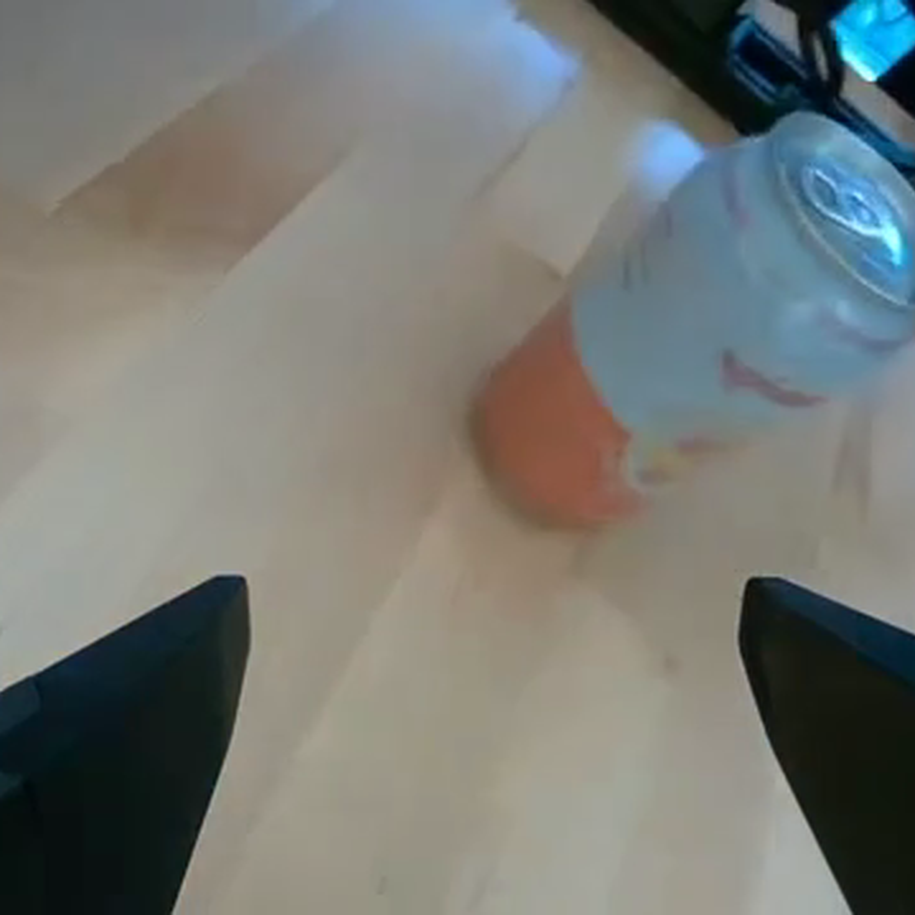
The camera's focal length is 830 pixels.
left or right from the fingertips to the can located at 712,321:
right
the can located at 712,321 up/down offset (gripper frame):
up 22 mm
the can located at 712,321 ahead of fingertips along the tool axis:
94 mm
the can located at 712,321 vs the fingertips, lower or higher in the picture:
higher
